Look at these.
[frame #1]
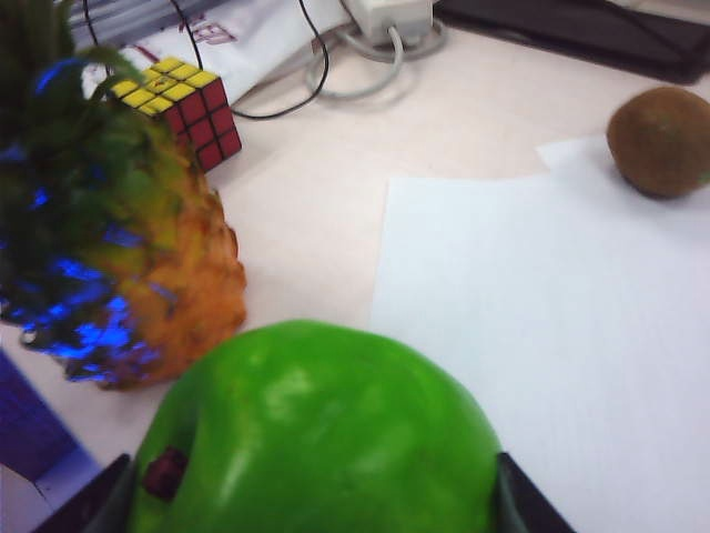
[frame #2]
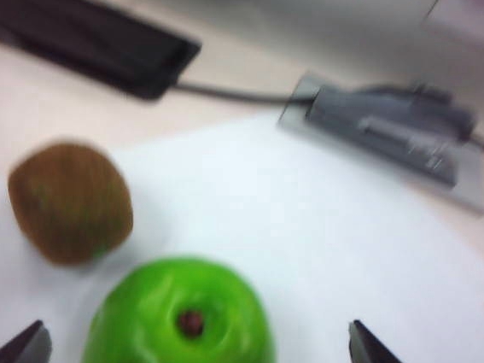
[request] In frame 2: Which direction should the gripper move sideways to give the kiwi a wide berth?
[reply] right
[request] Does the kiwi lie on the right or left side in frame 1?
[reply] right
